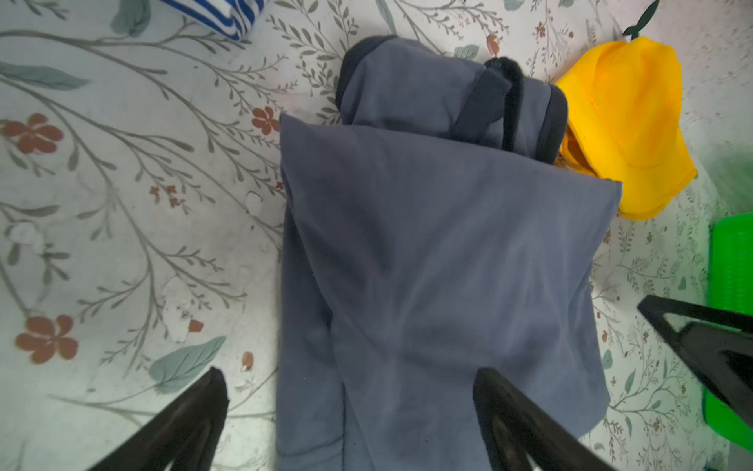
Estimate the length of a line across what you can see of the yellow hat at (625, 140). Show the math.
Physical span ~ 17.2 cm
Edges: (611, 43), (637, 219)
Span in the image = sqrt((637 - 611)**2 + (219 - 43)**2) = 178 px
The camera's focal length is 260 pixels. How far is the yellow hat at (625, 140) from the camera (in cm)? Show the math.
Depth = focal length * physical span / span in the image = 260 * 17.2 / 178 = 25.1 cm
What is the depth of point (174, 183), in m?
0.123
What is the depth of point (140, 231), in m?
0.117
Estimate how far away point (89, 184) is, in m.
0.111
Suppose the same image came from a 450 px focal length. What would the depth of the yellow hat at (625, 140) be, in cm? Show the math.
Depth = focal length * physical span / span in the image = 450 * 17.2 / 178 = 43.5 cm
